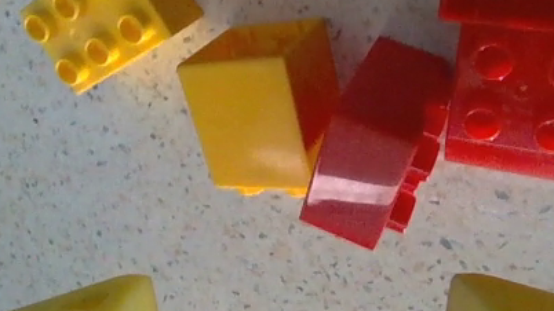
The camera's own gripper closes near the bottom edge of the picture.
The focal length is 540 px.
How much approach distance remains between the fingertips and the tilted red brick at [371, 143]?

2.8 cm.

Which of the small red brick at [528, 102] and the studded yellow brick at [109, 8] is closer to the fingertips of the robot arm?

The small red brick.

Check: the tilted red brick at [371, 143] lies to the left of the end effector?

No.

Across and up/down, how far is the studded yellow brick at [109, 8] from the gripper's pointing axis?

Left 5.5 cm and up 2.7 cm.

